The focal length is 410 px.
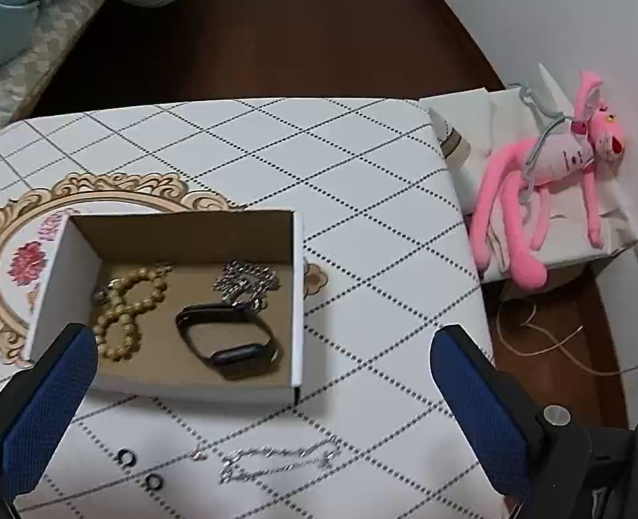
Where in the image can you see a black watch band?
(227,338)

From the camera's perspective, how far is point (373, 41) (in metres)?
1.255

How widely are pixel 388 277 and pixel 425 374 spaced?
0.279ft

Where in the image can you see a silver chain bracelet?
(280, 458)

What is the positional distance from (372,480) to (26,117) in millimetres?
704

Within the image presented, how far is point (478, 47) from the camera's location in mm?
1141

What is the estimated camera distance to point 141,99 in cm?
107.9

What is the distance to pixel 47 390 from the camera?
2.84 inches

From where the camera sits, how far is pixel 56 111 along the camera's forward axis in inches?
41.17

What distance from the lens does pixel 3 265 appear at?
315 mm

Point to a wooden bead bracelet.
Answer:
[128,311]

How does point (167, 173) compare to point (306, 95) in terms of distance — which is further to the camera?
point (306, 95)

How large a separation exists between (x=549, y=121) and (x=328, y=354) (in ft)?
2.307

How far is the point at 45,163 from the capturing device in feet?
1.245

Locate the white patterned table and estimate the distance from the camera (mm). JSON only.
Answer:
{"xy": [372, 186], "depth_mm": 377}

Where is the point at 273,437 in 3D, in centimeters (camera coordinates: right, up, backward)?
(-2.9, -12.7, -26.8)

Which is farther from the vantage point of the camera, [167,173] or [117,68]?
[117,68]

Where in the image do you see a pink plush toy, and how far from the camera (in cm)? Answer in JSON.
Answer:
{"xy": [550, 173], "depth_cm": 67.2}

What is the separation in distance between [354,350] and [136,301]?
17.5 centimetres

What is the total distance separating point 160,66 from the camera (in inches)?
45.67

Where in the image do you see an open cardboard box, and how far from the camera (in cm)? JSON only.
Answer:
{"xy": [298, 292], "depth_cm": 24.5}

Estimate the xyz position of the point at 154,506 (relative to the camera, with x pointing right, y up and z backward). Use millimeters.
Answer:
(-108, -181, -235)

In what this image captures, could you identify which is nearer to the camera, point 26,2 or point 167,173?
point 167,173
